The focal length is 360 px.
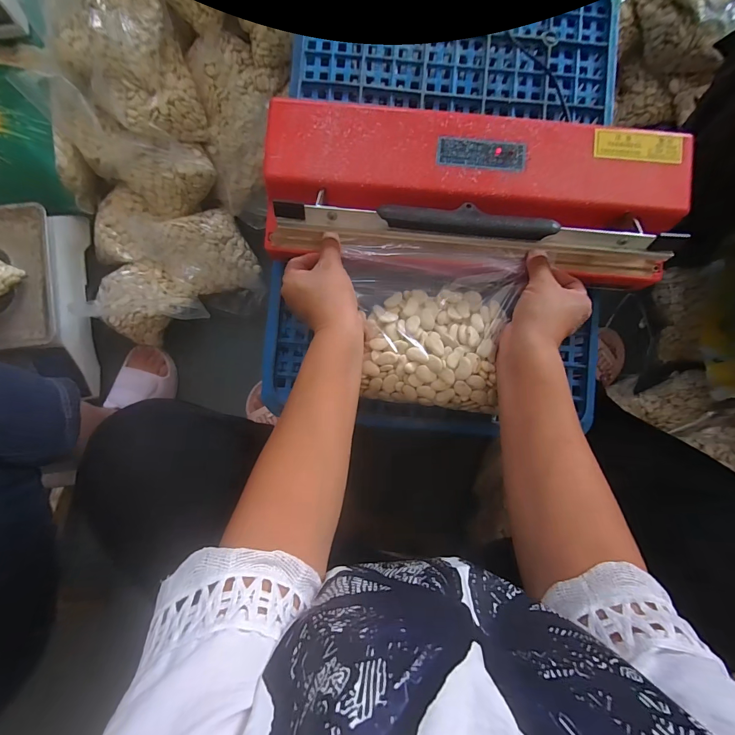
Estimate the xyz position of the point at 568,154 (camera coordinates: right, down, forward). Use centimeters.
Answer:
(20.0, -21.1, 36.2)

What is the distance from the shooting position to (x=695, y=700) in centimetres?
19.9

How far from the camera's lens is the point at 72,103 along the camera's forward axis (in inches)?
25.23

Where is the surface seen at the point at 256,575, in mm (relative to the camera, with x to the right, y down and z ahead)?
(-78, 146, 256)

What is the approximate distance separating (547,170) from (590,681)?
403mm

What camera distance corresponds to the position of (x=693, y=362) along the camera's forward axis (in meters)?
0.705

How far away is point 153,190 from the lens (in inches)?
25.99

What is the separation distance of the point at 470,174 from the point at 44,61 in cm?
79.7

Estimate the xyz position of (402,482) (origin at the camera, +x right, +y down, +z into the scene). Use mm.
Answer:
(59, 195, 615)

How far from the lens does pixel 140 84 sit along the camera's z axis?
1.966 feet

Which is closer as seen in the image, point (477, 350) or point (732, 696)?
point (732, 696)

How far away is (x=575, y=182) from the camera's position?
361 mm

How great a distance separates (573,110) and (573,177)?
16.8 cm

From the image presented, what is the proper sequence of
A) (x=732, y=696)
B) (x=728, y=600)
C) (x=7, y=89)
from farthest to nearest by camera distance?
(x=7, y=89)
(x=728, y=600)
(x=732, y=696)

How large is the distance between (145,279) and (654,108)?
1.003 meters

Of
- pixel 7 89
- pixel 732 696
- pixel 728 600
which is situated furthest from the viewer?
pixel 7 89

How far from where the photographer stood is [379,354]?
37.2 centimetres

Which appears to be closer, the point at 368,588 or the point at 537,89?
the point at 368,588

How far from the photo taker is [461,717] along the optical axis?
165 millimetres

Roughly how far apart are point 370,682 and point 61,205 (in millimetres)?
856

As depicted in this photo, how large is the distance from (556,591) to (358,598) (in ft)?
0.538

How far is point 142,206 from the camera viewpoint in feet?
2.273

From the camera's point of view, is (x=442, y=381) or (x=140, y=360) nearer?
(x=442, y=381)
